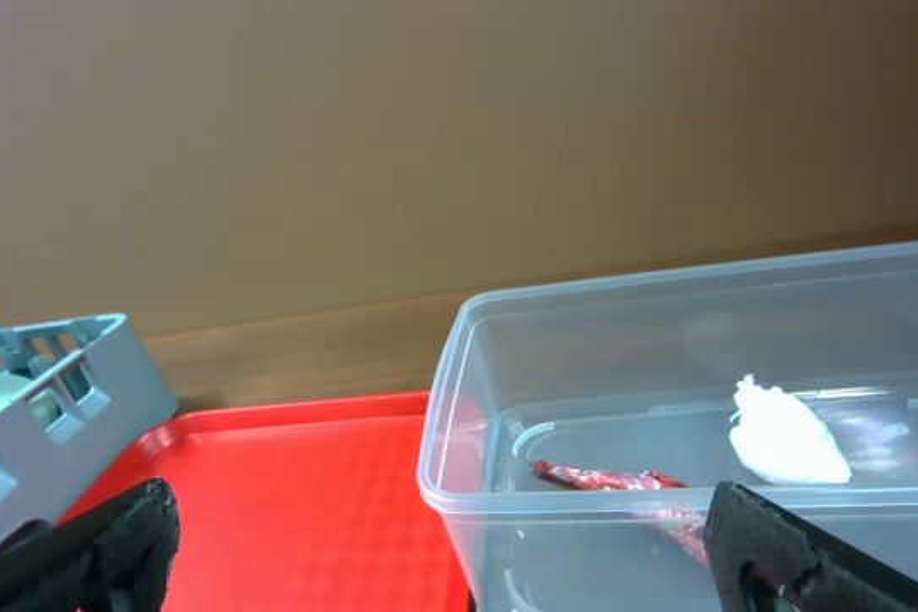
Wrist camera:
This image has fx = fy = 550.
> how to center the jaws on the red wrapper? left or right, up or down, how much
Right by 0.085 meters / down by 0.081 meters.
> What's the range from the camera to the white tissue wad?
~0.288 meters.
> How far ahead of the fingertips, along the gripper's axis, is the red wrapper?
~0.073 meters.
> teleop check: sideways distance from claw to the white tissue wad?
Right by 0.178 meters.
